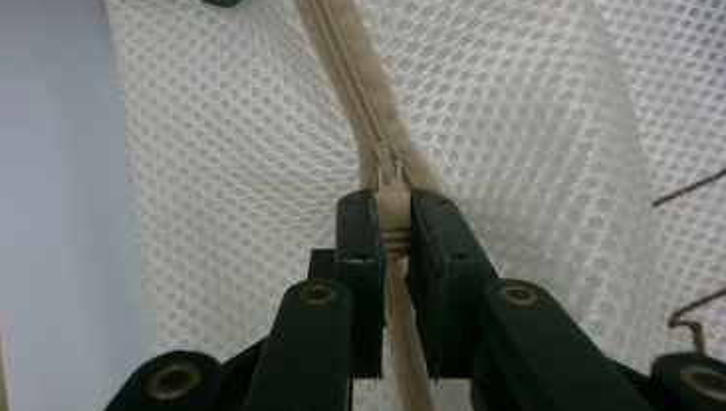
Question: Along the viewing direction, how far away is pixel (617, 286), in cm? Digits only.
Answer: 9.4

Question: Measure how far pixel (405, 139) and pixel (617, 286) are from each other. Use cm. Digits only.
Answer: 5.6

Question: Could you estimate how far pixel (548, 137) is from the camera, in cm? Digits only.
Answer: 9.8

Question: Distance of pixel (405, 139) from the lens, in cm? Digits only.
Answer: 10.1

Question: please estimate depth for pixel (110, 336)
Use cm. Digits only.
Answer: 12.7

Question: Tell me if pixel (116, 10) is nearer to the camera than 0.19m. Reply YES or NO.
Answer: YES

